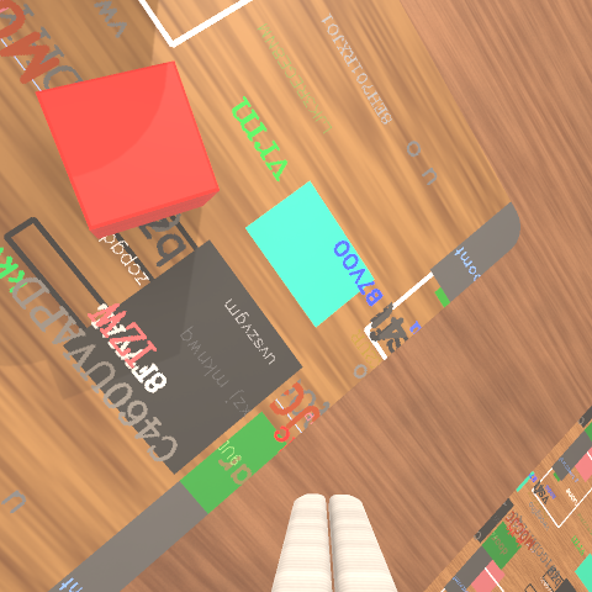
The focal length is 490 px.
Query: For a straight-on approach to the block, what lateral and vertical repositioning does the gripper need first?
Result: Adjust 58 mm to the left and 63 mm up.
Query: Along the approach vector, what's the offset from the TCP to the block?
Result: Roughly 79 mm ahead of the tips.
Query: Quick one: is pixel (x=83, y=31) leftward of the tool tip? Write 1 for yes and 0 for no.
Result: 1
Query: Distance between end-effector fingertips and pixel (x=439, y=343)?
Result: 149 mm, roughly.
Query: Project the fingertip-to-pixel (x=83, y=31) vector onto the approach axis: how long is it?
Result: 130 mm.
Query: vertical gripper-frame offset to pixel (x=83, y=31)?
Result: 97 mm up relative to the gripper axis.
